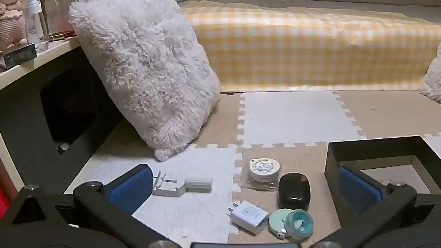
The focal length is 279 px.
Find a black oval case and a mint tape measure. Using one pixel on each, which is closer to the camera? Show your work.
Black oval case: pixel (293, 190), depth ≈ 42.2 cm
Mint tape measure: pixel (282, 224), depth ≈ 37.8 cm
Comparison: 37.8 < 42.2
Closer: mint tape measure
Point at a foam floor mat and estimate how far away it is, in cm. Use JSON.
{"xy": [294, 113], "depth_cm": 72.7}
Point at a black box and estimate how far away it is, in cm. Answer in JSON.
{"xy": [376, 154], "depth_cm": 47.7}
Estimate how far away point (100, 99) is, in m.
0.596
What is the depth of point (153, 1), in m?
0.588
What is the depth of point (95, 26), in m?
0.432
